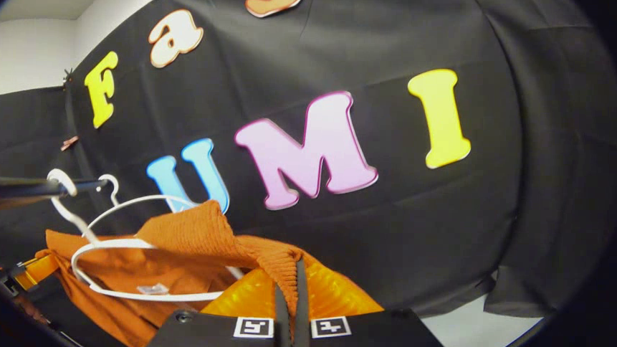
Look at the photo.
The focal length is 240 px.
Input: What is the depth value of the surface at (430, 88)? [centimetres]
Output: The camera is separated from the surface at (430, 88) by 54.1 cm.
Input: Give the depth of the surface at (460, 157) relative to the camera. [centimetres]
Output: The camera is separated from the surface at (460, 157) by 59.3 cm.
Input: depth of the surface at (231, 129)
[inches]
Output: Seen from the camera, the surface at (231, 129) lies at a depth of 24.9 in.
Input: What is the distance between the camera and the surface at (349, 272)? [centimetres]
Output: The distance between the lens and the surface at (349, 272) is 76.7 cm.
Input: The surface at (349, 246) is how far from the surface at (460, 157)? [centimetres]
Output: The surface at (460, 157) and the surface at (349, 246) sit about 47.8 cm from each other.
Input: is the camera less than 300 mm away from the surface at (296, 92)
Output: Nope
